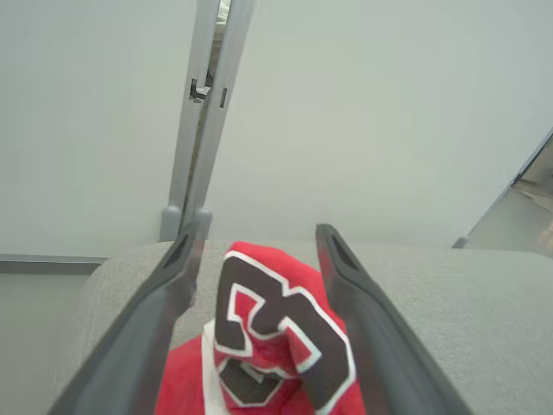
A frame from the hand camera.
Which has more distance from the camera: pixel (76, 146) or pixel (468, 346)? Answer: pixel (76, 146)
Could you tell me how far apart pixel (51, 264) and pixel (76, 146) really are? Give it in mm. Leave out the unit. Answer: 379
What's the z-distance of pixel (53, 146) from the camera? Give it in mm. Leave out the unit. Answer: 485
Seen from the camera, which is farther off, pixel (14, 361) or pixel (51, 264)? Answer: pixel (51, 264)
Say which is more distant from the camera: pixel (455, 293) or pixel (530, 152). Answer: pixel (530, 152)
